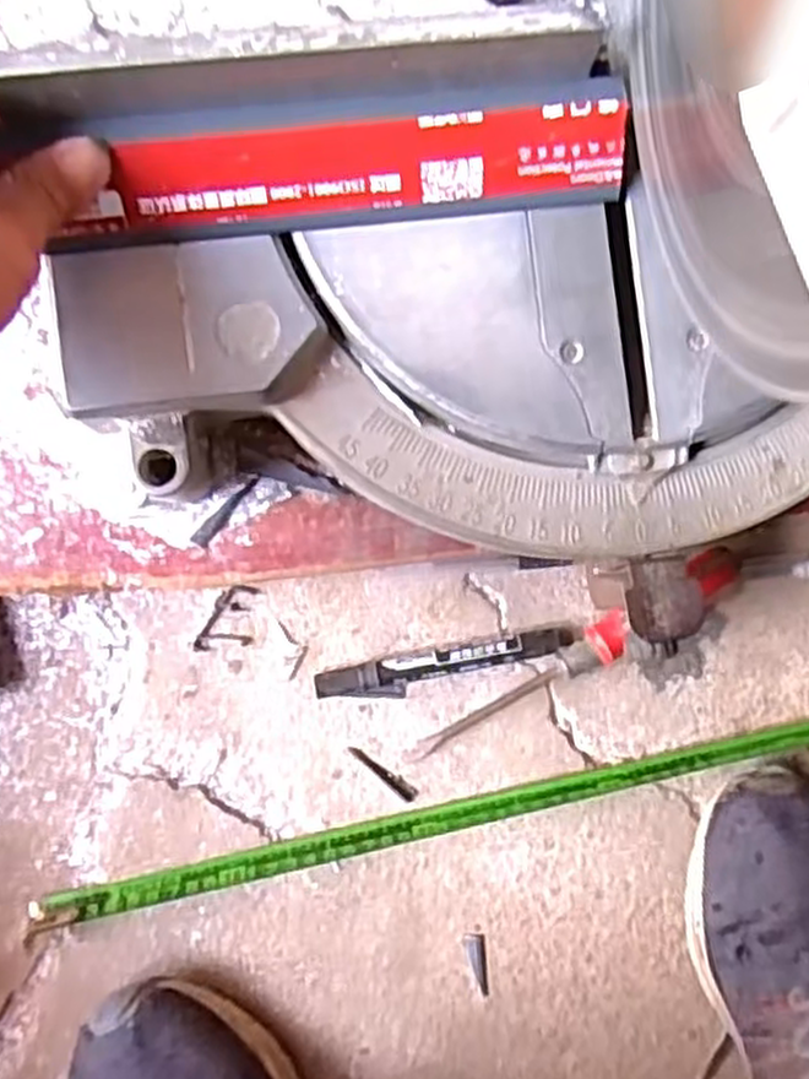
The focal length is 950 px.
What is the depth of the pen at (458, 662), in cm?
49.1
